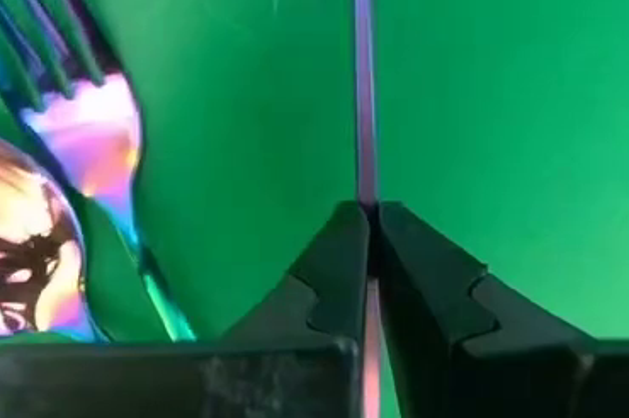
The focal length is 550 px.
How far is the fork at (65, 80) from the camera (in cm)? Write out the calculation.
Actual span: about 2.4 cm
Endpoints: (14, 115), (113, 49)
Span in pixels = sqrt((113 - 14)^2 + (115 - 49)^2) = 119 px
Depth = focal length * actual span / span in pixels = 550 * 2.4 / 119 = 11.1 cm
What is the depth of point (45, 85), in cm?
11.3
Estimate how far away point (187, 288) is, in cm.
12.6
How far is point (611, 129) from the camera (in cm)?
14.1
